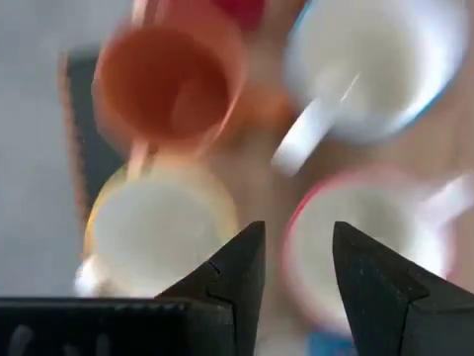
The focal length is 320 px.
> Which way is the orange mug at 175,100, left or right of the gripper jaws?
Left
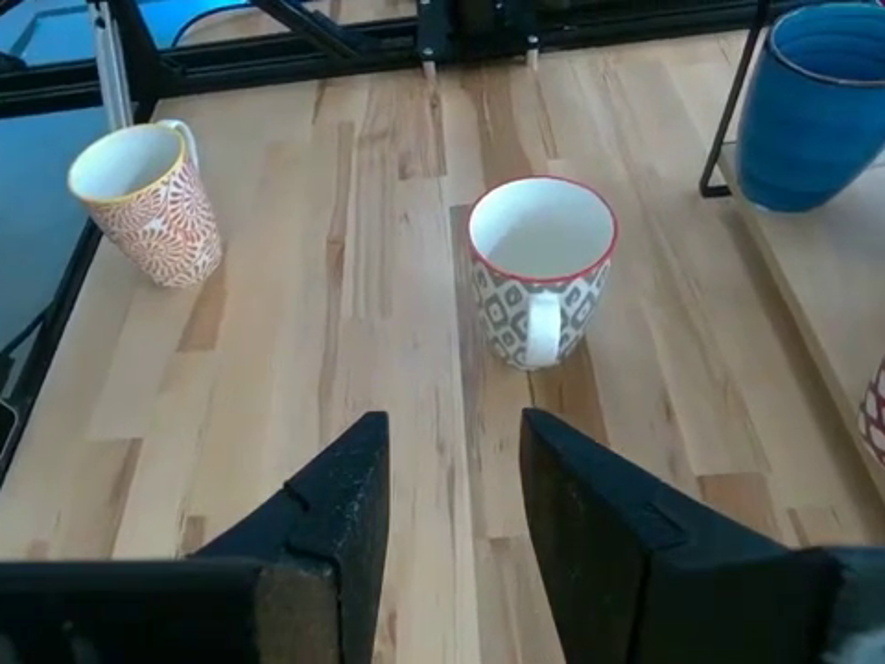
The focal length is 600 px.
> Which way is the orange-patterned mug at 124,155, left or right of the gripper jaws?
Left
